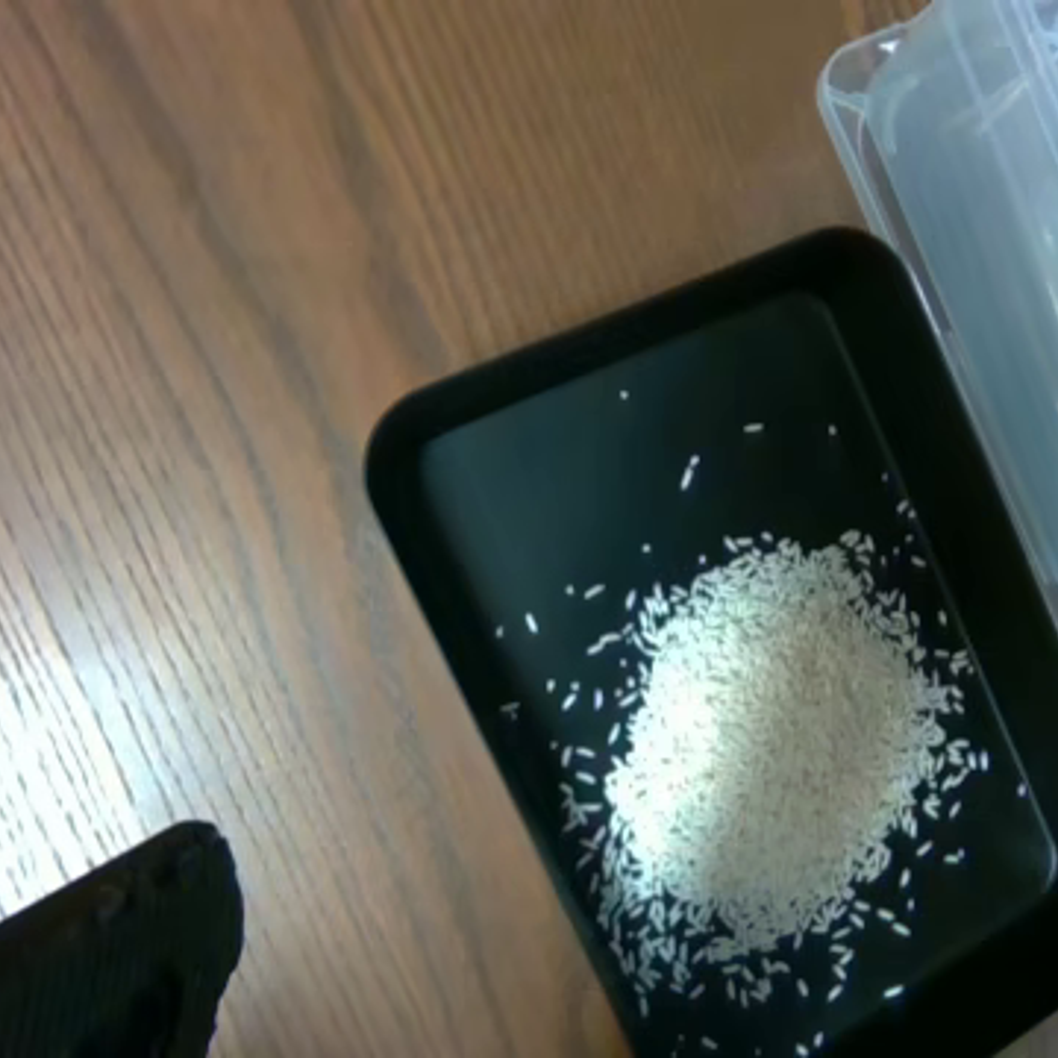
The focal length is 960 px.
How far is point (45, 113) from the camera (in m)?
0.277
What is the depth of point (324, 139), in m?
0.297
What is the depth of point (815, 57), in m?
0.344
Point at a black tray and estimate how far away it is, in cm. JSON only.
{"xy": [524, 465], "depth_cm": 31.1}
